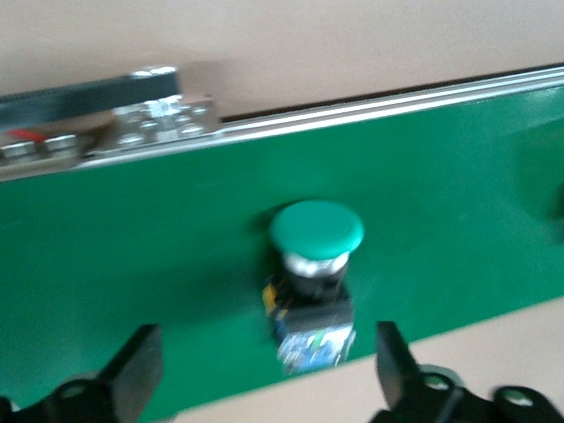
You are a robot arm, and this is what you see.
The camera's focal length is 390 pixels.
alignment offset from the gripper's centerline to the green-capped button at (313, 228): 1.8 centimetres right, 4.3 centimetres up
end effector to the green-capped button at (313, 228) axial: 1.0 centimetres
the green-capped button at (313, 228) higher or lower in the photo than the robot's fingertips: higher
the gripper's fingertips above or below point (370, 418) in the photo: above
